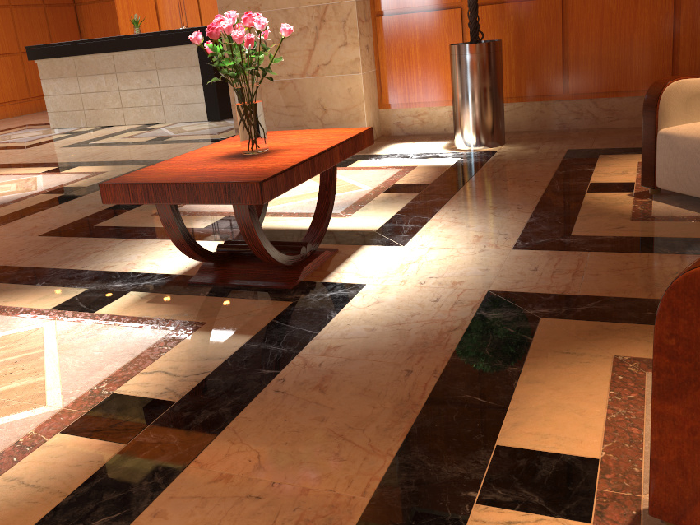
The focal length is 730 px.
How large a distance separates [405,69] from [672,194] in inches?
121

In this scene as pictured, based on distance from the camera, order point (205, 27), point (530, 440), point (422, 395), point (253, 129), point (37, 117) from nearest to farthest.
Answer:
point (530, 440), point (422, 395), point (253, 129), point (205, 27), point (37, 117)

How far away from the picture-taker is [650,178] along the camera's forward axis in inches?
151

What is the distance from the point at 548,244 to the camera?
129 inches

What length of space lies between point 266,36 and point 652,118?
2.01 m

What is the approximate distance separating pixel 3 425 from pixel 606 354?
5.97 feet

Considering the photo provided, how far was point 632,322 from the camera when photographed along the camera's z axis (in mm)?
2427

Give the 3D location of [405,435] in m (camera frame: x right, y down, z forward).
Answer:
(0.14, 0.45, 1.91)

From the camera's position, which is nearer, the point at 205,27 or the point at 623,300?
the point at 623,300

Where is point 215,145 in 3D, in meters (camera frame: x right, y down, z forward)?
(-0.65, -0.56, 3.48)

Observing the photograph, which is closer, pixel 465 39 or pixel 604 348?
pixel 604 348

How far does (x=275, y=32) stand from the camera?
6.33 meters

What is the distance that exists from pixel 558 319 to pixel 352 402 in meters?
0.84

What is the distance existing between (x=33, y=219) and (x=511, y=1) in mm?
4006

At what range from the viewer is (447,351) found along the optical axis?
7.72 feet

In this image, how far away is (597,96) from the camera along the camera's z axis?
19.2ft

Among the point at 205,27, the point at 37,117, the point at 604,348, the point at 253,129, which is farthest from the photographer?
the point at 37,117

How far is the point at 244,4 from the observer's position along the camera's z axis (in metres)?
6.35

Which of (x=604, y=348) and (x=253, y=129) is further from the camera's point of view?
(x=253, y=129)

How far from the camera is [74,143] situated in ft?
27.4

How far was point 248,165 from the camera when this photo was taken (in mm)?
2865

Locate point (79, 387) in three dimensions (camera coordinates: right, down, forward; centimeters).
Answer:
(-88, 40, 235)

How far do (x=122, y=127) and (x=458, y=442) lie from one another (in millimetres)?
8602
